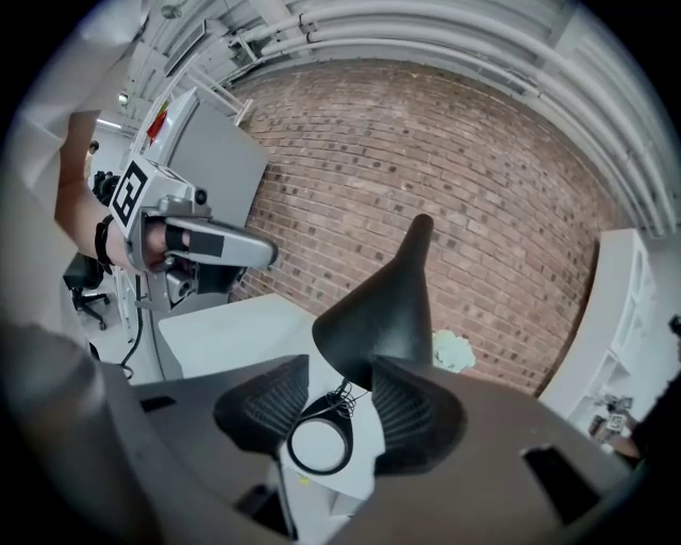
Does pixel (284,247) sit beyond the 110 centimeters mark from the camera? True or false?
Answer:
False
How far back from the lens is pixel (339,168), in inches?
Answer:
28.9 inches
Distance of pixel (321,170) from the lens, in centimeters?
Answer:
76.1 centimeters
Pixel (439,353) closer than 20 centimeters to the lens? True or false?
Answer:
False
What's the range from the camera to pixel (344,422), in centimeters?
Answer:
32.4 centimeters
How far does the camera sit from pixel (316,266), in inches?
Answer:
31.8 inches
